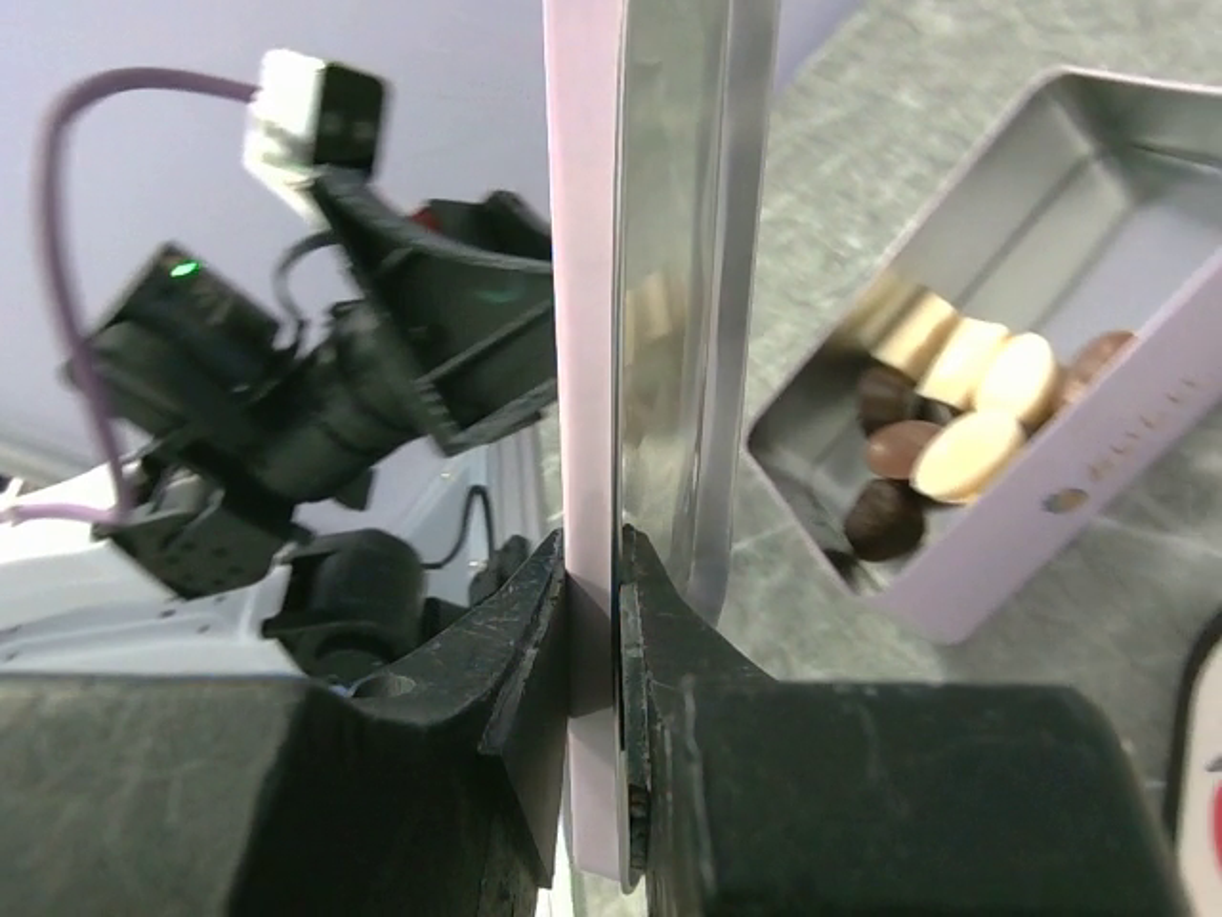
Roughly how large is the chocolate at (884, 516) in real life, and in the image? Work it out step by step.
True size ≈ 3.2 cm
Opposite edges: (884, 480), (884, 560)
Size in the image = 560 - 480 = 80 px
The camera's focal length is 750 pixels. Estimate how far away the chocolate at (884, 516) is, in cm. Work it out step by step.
Distance from the camera = focal length · true size / size in the image = 750 · 3.2 / 80 = 30.0 cm
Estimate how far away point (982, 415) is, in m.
0.262
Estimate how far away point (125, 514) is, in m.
0.333
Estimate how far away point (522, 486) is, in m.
0.608
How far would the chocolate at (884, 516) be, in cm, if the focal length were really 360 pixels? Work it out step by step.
Distance from the camera = focal length · true size / size in the image = 360 · 3.2 / 80 = 14.4 cm
